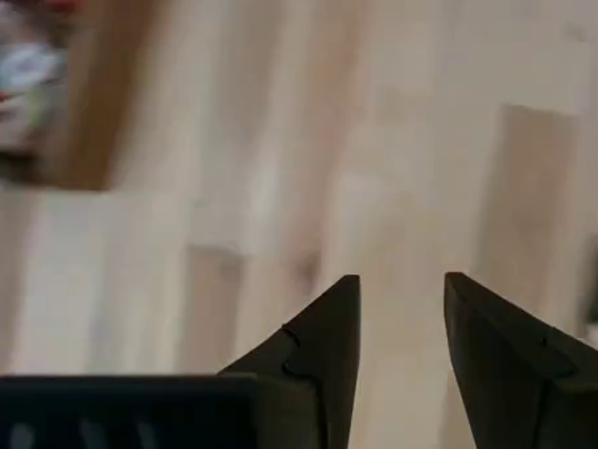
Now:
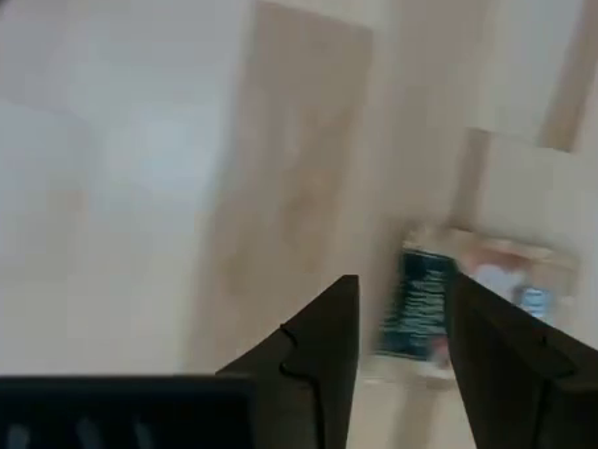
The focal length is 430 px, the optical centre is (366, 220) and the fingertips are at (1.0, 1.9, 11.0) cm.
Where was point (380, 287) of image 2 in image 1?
[589, 280]
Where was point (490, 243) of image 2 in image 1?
out of view
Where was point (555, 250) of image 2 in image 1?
out of view
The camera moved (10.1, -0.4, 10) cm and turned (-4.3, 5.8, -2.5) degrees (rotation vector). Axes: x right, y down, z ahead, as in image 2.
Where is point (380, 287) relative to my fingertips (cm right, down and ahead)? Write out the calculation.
Match in image 1: (589, 280)
Lens distortion: small
With the camera's turn undone = (589, 280) rotated by (4.3, -5.8, 2.5) degrees = (533, 254)
Disparity in x = 533 - 380 = 153 px
Pixels from centre = 533 - 366 = 167 px
Depth = (focal length · move right - pixels from centre · move ahead) / disparity = (430 · 10.1 - 167 · 10) / 153 = (4343 - 1670) / 153 = 2673 / 153 = 17.5 cm
Right of the camera = (x - centre x) · depth / focal length = (380 - 366) · 17.5 / 430 = 0.6 cm
Down from the camera = (y - centre y) · depth / focal length = (287 - 220) · 17.5 / 430 = 2.7 cm
From the fingertips = (right, down, depth) - fingertips = (0.6, 2.7, 17.5) - (1.0, 1.9, 11.0) = (-0.4, 0.8, 6.5) cm
If I closed now, would that point be between the fingertips? no
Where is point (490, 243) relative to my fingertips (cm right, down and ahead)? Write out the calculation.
Match in image 1: out of view, so can't triangulate
Depth ≈ 17.1 cm
Right of the camera = (x - centre x) · depth / focal length = (490 - 366) · 17.1 / 430 = 4.9 cm
Down from the camera = (y - centre y) · depth / focal length = (243 - 220) · 17.1 / 430 = 0.9 cm
From the fingertips = (right, down, depth) - fingertips = (4.9, 0.9, 17.1) - (1.0, 1.9, 11.0) = (3.9, -1.0, 6.1) cm
If I closed now, would that point be between the fingertips? no
